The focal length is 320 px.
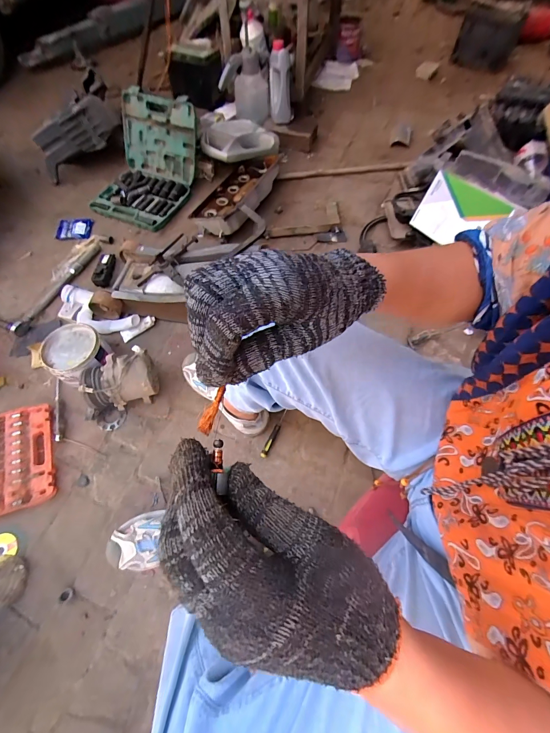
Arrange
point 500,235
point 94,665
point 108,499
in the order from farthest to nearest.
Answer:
point 108,499
point 94,665
point 500,235

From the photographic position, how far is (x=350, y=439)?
0.438m

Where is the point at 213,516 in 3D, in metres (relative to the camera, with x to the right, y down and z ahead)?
(-0.029, 0.070, 0.149)

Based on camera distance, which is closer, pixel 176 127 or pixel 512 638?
pixel 512 638

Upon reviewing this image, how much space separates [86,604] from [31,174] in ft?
5.226

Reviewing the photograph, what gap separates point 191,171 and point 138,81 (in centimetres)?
113.5

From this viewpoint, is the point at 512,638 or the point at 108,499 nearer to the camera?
the point at 512,638

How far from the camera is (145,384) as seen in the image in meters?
0.784

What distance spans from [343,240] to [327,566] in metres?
1.133

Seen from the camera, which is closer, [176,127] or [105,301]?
[105,301]

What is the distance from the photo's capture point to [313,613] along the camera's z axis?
0.137 m

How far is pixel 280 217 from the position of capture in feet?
4.031

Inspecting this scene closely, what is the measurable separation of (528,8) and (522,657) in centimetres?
274.6

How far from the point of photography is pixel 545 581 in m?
0.221

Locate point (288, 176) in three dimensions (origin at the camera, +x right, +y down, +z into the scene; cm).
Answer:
(5.6, -76.3, 128.4)

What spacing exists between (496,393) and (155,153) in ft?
4.801

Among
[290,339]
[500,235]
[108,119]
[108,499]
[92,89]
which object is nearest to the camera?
[290,339]

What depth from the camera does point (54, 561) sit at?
28.02 inches

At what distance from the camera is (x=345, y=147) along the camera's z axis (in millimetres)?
1412

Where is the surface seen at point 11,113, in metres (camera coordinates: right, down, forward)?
(-1.232, -1.181, 1.495)

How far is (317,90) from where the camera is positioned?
1638 mm

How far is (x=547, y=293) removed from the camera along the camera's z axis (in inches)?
10.21

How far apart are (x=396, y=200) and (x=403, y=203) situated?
37mm
